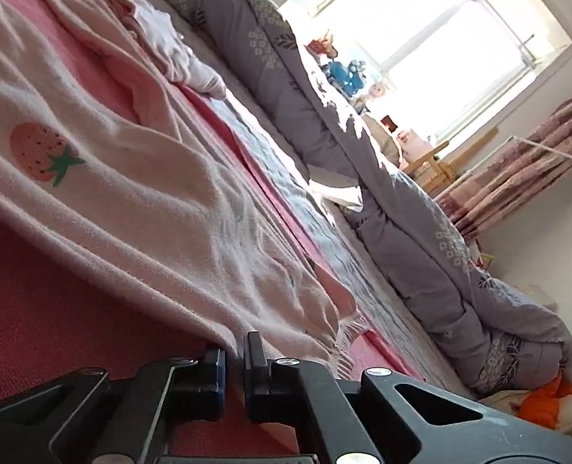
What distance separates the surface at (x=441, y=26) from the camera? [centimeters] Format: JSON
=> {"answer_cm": 292.1}
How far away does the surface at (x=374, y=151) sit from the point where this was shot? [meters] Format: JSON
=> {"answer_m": 1.119}
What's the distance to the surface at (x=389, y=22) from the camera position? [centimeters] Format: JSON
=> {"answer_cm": 301.2}
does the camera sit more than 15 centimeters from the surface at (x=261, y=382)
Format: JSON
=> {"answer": false}
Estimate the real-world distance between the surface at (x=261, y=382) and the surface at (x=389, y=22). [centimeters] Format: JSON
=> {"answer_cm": 349.8}
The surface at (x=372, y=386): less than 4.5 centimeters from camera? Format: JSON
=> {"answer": false}
